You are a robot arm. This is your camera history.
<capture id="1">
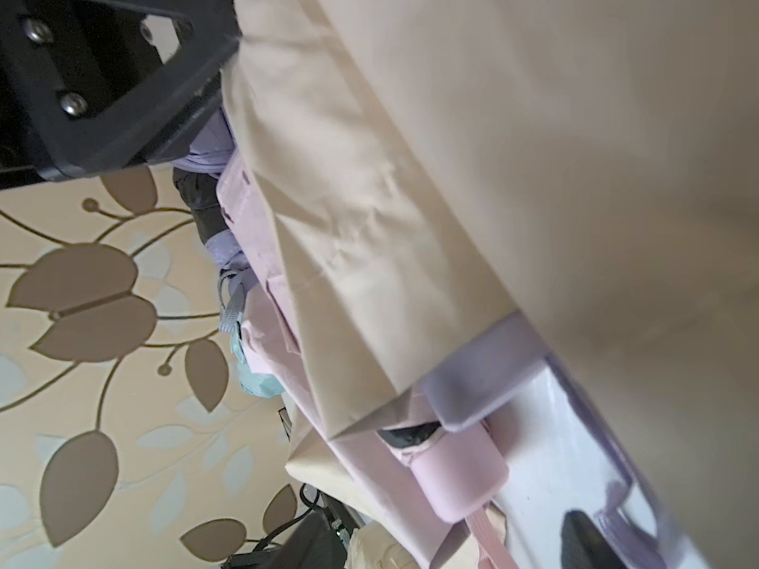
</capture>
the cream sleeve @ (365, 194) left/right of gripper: left
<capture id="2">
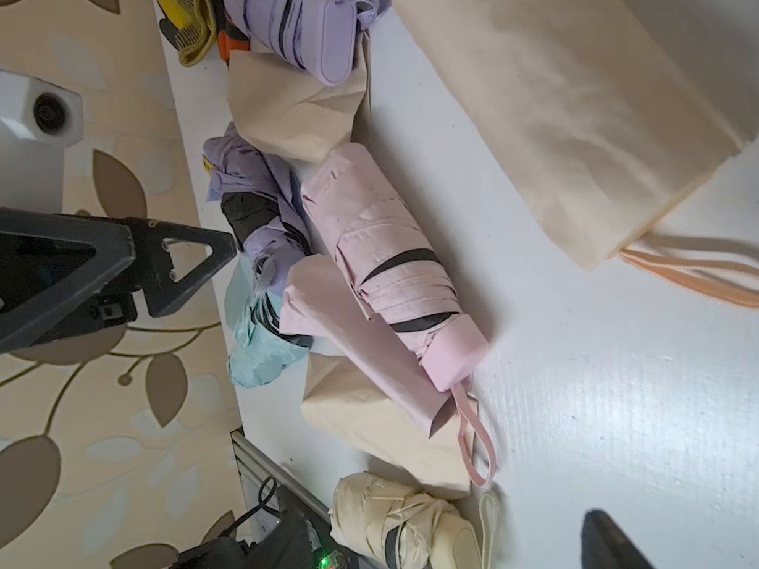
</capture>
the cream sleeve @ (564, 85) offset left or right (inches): right: 2
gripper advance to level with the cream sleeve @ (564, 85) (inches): 5
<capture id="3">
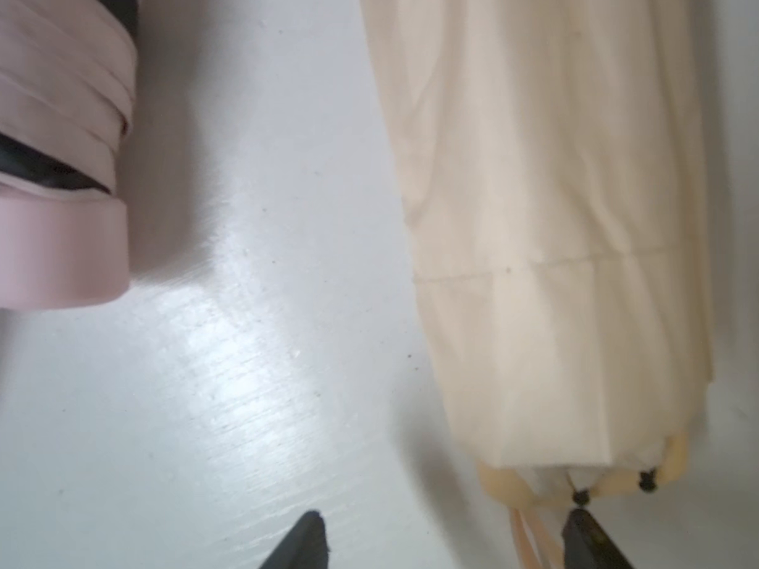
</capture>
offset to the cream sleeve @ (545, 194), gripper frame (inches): right: 1, up: 3, forward: 1
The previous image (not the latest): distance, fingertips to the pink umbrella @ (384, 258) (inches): 7
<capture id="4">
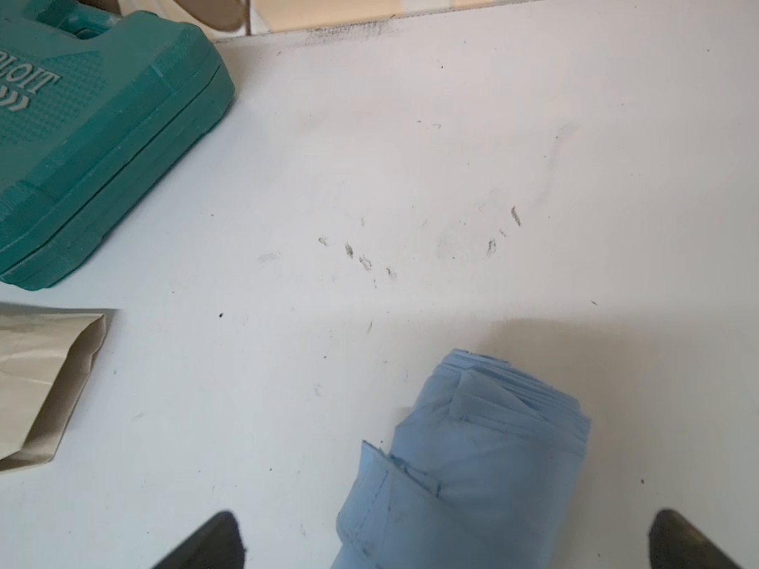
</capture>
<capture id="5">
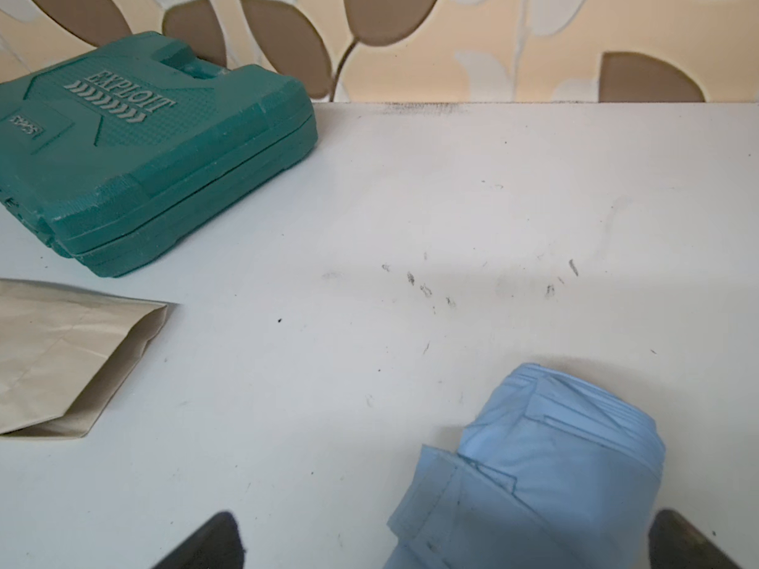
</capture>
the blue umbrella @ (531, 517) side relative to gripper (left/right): right
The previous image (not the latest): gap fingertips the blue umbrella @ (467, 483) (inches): 2
